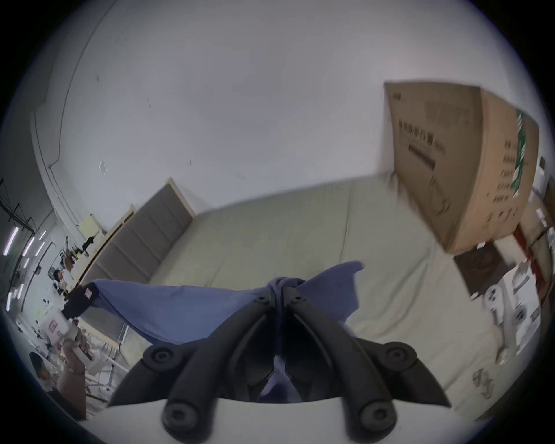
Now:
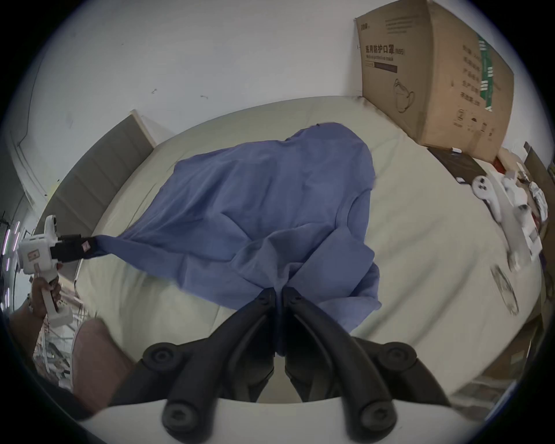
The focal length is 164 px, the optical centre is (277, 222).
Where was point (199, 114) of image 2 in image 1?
[236, 192]
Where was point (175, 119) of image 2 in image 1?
[212, 194]
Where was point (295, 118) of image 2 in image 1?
[335, 224]
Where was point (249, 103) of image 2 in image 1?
[285, 185]
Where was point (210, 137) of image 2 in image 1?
[253, 234]
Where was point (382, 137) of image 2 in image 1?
[414, 255]
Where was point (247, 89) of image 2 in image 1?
[282, 172]
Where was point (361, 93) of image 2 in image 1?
[392, 168]
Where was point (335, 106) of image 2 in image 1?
[371, 200]
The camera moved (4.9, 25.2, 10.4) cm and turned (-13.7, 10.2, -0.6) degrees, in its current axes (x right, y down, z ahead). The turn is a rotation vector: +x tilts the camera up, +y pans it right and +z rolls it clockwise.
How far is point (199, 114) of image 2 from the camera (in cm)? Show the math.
In image 1: (236, 192)
Lens distortion: too large to triangulate
Depth by eye ~ 84.5 cm
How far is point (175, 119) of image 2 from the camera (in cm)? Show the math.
In image 1: (212, 194)
Lens distortion: too large to triangulate
Depth by eye ~ 85.4 cm
